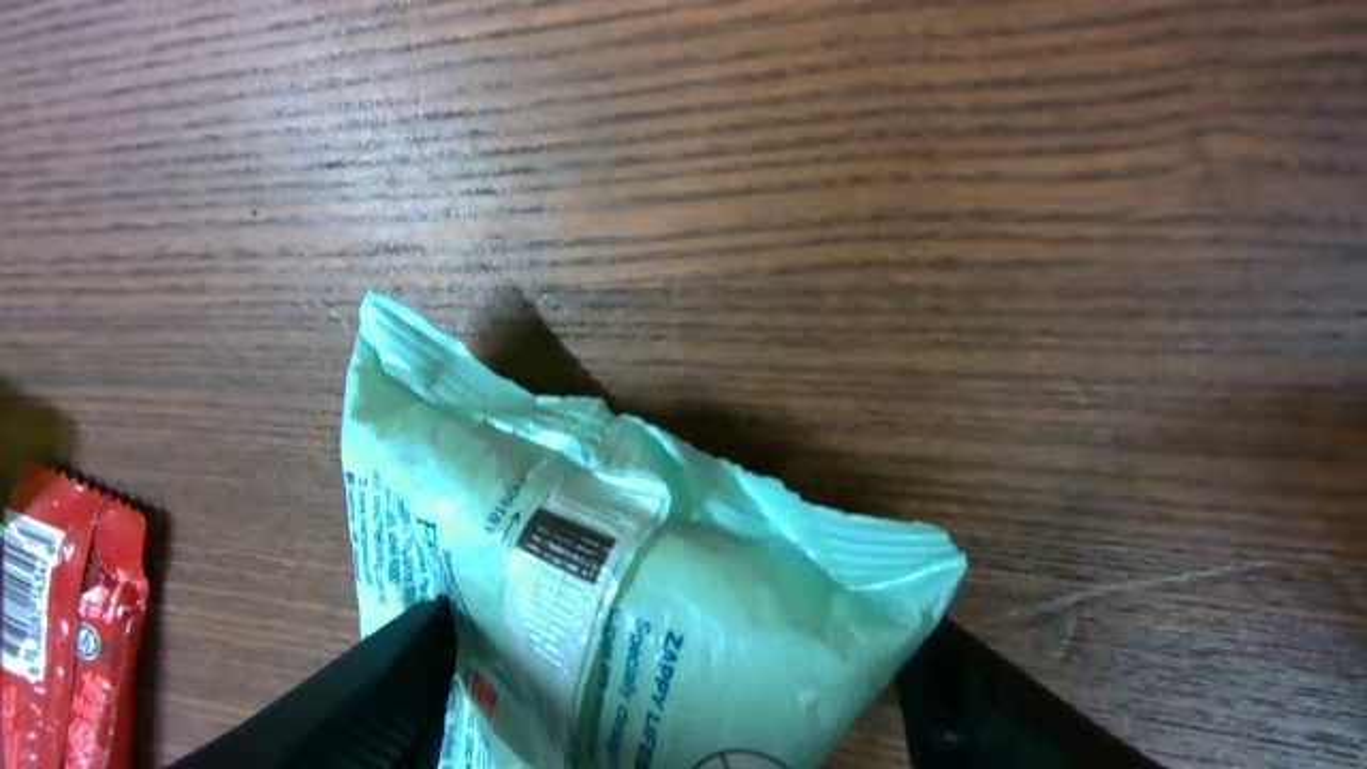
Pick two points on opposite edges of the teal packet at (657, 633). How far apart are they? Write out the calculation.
Physical span ~ 7.0 cm
Edge pixels: (348, 504), (854, 716)
Apparent span = sqrt((854 - 348)**2 + (716 - 504)**2) = 549 px
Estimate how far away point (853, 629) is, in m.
0.074
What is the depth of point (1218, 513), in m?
0.084
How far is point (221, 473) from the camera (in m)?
0.128
